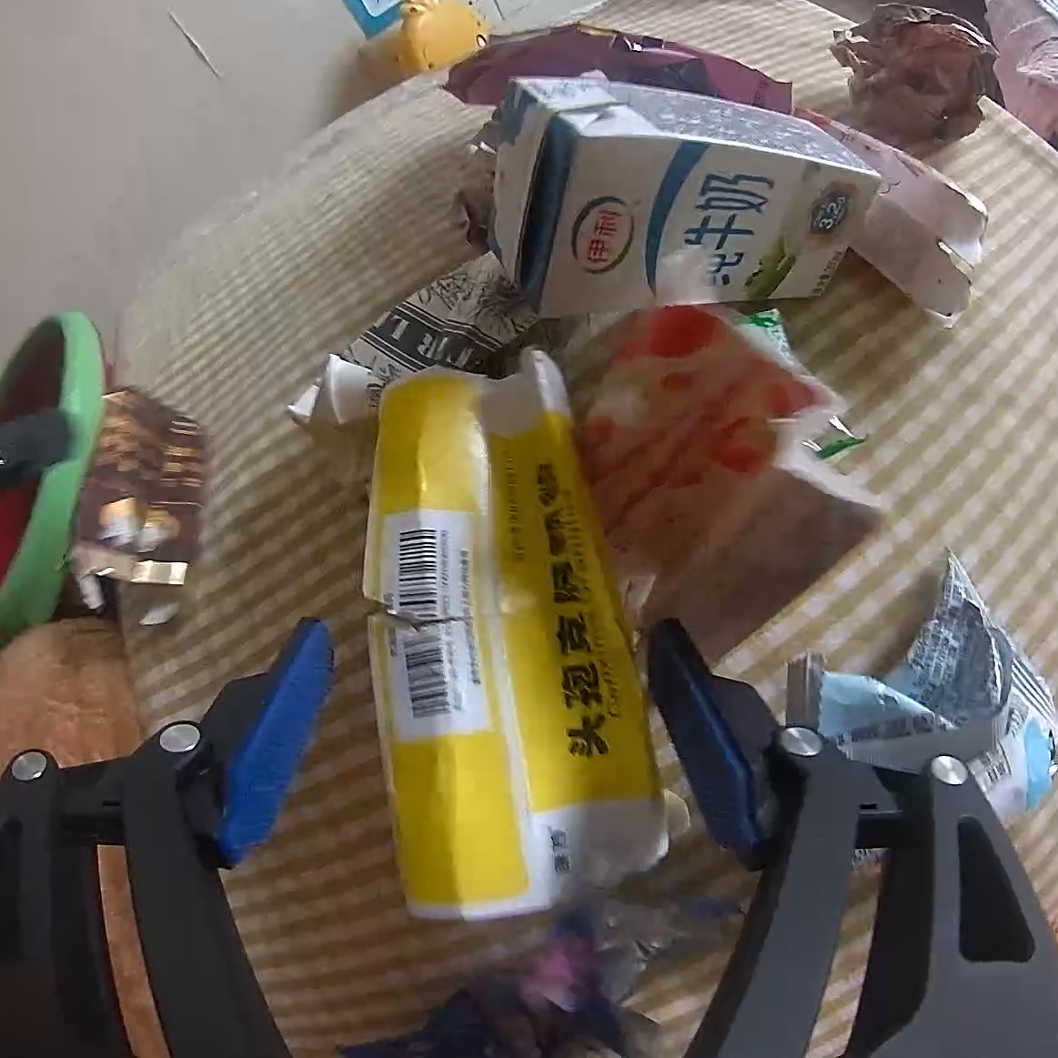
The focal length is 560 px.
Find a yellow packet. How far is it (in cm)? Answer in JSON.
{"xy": [516, 649], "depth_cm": 10.0}
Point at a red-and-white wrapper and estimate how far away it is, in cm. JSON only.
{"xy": [707, 440], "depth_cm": 10.1}
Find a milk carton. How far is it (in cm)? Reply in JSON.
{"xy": [680, 213], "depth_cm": 11.1}
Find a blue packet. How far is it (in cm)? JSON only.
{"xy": [943, 695], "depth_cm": 8.8}
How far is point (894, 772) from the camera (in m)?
0.06
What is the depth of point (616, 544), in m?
0.12
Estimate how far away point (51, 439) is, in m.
0.14
